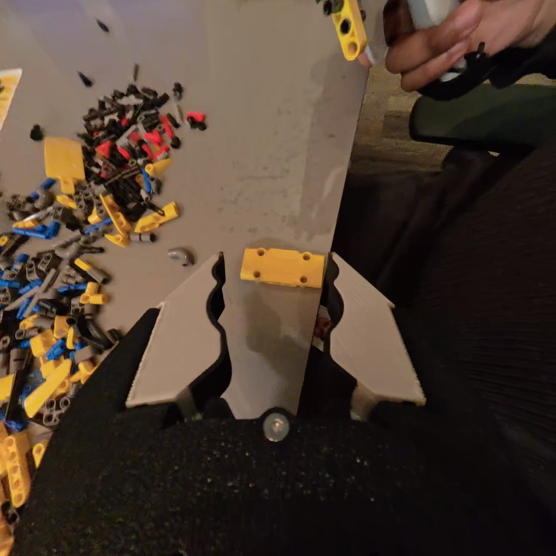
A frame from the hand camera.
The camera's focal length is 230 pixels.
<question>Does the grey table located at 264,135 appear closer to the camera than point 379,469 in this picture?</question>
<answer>no</answer>
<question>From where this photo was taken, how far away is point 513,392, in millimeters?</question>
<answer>126</answer>
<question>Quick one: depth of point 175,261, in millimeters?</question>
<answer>179</answer>
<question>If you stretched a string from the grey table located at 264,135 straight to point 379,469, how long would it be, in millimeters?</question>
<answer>226</answer>
